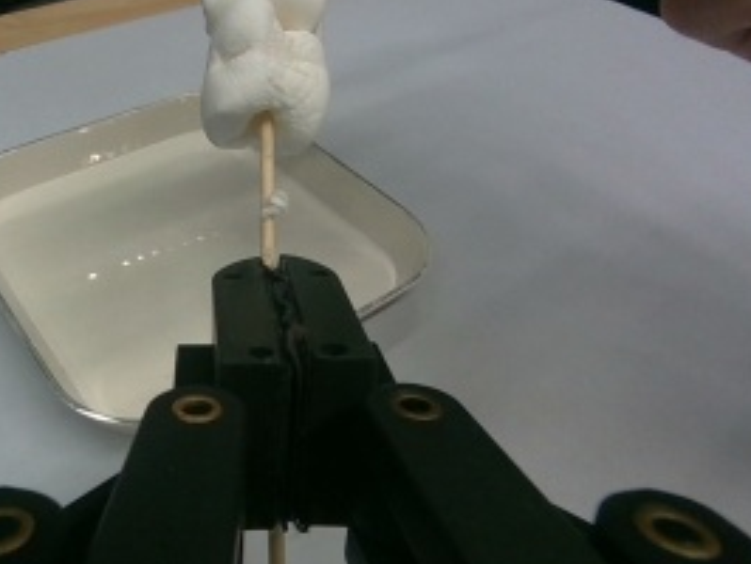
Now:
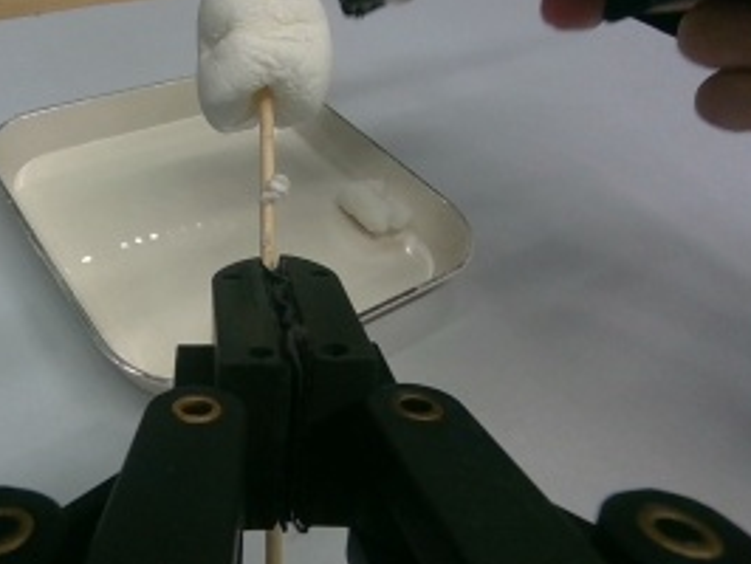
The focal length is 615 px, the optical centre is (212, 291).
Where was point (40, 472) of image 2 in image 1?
hidden
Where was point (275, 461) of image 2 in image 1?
on the gripper
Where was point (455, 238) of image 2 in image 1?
[416, 248]
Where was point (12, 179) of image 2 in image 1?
out of view
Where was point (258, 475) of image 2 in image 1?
on the gripper
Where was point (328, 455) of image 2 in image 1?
on the gripper
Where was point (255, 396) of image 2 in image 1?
on the gripper
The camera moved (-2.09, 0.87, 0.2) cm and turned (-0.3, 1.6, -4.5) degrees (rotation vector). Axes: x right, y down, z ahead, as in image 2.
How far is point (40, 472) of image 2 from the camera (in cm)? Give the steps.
Match in image 1: hidden, so can't triangulate
Depth by eye ≈ 17.1 cm
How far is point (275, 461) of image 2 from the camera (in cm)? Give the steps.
Match in image 1: it moves with the camera, so can't triangulate
Depth by eye ≈ 8.0 cm
